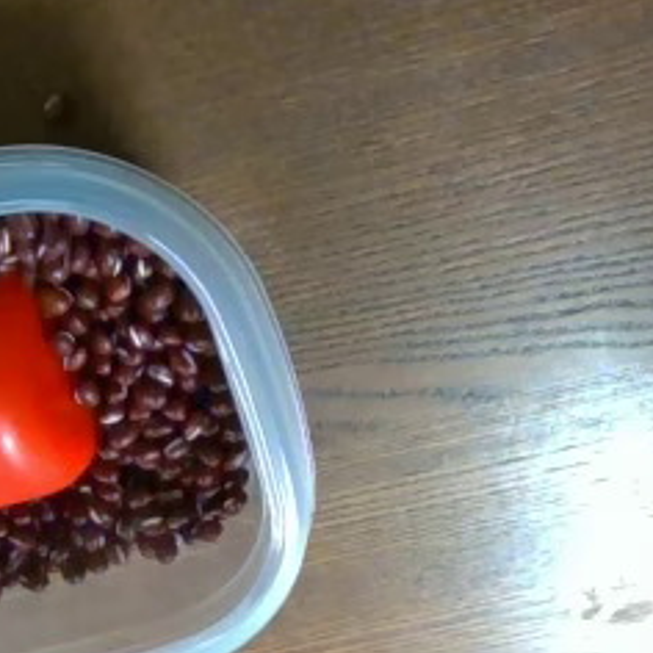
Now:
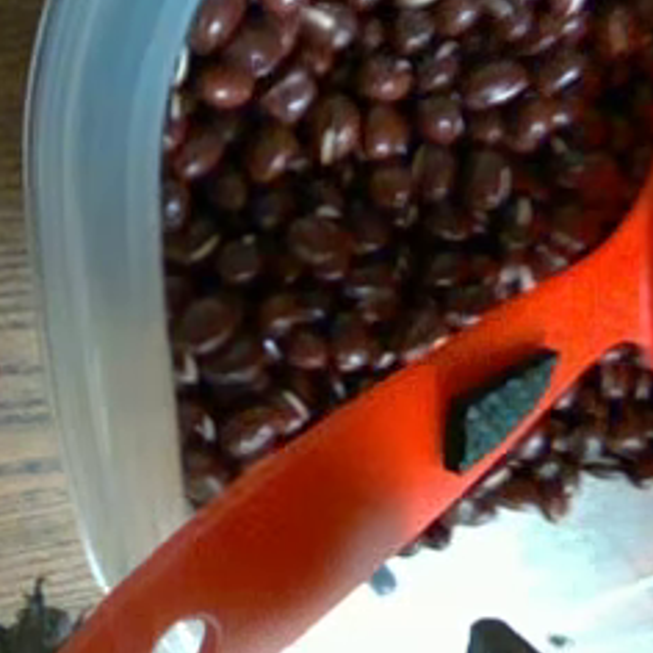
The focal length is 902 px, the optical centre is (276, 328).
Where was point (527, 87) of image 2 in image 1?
out of view
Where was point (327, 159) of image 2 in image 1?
out of view
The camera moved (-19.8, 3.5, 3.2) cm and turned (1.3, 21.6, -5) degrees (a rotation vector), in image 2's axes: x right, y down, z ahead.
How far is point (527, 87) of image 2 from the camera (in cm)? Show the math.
Same point in image 1: out of view, so can't triangulate
Depth ≈ 11.2 cm
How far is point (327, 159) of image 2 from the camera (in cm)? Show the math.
Same point in image 1: out of view, so can't triangulate
Depth ≈ 10.7 cm
